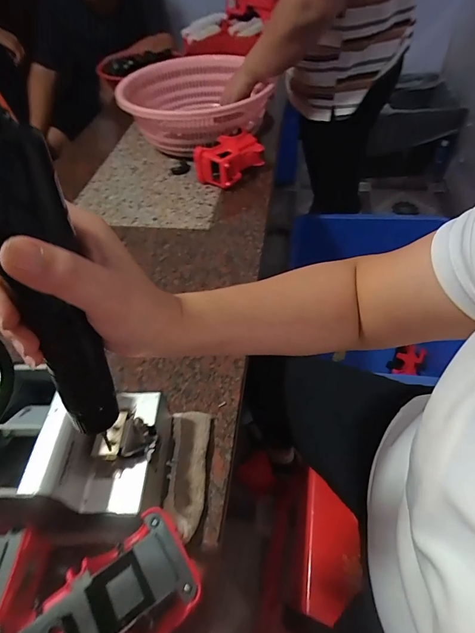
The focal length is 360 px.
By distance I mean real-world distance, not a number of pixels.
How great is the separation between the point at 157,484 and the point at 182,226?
506 millimetres

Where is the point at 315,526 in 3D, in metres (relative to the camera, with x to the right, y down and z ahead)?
(0.117, 0.316, 0.539)

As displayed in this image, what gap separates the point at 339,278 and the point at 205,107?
0.943 m

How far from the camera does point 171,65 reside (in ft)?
3.154

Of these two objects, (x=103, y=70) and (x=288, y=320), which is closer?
(x=288, y=320)

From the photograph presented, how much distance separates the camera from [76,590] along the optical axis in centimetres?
28.1

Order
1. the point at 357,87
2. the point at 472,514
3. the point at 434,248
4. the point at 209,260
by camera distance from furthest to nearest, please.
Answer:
the point at 357,87 → the point at 209,260 → the point at 434,248 → the point at 472,514

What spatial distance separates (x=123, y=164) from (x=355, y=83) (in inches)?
23.46

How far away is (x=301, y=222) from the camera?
1.198 metres

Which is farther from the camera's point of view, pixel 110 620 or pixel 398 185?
pixel 398 185

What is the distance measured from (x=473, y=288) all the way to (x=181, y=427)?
0.338 metres

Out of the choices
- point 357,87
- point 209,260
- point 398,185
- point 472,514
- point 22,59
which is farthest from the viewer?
point 398,185

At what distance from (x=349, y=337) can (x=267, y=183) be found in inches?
23.62

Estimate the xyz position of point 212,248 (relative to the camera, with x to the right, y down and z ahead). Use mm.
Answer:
(-49, -130, 691)

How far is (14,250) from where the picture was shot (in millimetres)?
142

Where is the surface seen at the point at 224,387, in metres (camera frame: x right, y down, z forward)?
(-0.018, 0.097, 0.488)

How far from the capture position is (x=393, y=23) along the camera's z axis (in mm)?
744

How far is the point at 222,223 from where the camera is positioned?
0.727 meters

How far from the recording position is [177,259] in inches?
25.96

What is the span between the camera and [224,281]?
62.2 cm

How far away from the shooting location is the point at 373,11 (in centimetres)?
69.9

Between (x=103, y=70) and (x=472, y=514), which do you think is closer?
(x=472, y=514)

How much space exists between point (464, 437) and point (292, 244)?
3.704 ft
